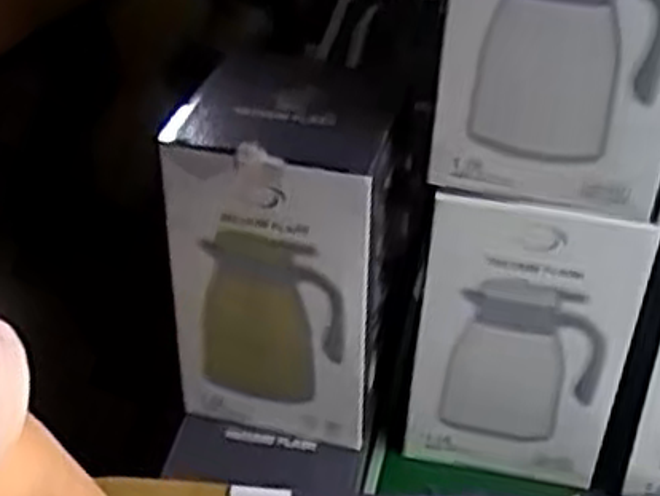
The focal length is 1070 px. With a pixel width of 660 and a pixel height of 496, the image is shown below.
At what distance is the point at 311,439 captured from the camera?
877 mm

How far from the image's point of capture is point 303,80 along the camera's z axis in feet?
2.870

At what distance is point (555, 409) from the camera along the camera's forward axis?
838 millimetres

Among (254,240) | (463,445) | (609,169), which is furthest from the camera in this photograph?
(463,445)

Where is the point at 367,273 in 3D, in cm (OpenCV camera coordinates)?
(2.7, 1.8, 76.7)

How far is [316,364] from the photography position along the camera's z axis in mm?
831

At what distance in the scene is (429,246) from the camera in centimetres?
78.0

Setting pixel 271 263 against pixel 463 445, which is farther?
pixel 463 445

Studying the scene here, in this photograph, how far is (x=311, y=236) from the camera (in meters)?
0.755

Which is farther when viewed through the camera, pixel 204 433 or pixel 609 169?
pixel 204 433

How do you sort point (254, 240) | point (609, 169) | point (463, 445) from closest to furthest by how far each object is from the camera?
1. point (609, 169)
2. point (254, 240)
3. point (463, 445)

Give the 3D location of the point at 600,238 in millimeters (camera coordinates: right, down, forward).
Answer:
(185, -7, 740)

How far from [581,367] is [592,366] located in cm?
1.1

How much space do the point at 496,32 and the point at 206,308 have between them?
1.047 feet

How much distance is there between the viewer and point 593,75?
0.664 metres

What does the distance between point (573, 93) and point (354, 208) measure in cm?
15.9

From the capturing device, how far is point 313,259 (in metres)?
0.770

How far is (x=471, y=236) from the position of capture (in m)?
0.763

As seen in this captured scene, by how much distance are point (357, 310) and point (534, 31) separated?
0.799 ft

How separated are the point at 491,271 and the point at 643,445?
0.199 m

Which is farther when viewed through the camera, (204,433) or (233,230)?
(204,433)

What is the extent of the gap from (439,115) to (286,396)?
0.273 m

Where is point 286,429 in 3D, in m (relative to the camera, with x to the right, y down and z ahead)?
(-0.036, 0.148, 0.879)
